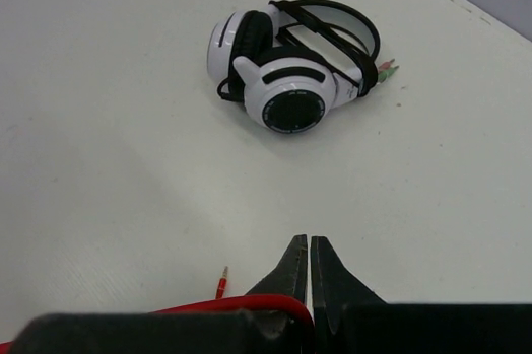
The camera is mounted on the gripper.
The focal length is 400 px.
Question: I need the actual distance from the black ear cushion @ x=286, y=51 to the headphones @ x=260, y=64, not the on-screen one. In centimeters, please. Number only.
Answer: 2.9

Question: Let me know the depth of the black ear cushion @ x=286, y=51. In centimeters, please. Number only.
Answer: 39.0

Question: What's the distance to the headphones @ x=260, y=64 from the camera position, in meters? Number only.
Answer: 0.388

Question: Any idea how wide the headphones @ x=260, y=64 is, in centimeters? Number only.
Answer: 18.1

